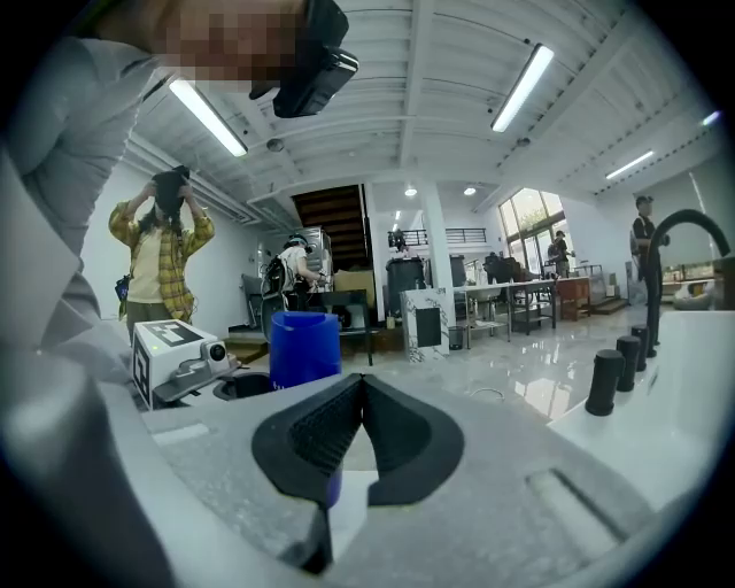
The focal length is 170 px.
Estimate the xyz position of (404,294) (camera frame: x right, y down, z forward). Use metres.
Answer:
(0.442, 0.051, 1.912)

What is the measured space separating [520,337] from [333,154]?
3791 millimetres

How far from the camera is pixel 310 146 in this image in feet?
6.392

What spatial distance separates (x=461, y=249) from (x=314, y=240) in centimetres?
502.9

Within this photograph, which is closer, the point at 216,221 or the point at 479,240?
the point at 216,221

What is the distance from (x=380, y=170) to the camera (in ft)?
7.708

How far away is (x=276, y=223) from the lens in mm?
3555

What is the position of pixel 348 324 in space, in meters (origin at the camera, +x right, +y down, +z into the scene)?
(-0.257, 0.525, 2.599)

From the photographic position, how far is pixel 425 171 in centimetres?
233.0

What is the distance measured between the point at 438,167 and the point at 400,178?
65.7 centimetres

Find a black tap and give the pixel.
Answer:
(654, 285)

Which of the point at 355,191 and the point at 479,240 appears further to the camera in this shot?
the point at 479,240

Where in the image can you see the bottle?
(304, 349)

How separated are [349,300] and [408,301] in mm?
637

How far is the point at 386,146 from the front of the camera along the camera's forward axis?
2073mm

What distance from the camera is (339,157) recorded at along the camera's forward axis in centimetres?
225.0

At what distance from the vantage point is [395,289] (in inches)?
102.24

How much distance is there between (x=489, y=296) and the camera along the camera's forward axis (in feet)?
6.672

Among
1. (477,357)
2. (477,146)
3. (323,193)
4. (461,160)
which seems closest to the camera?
(477,357)
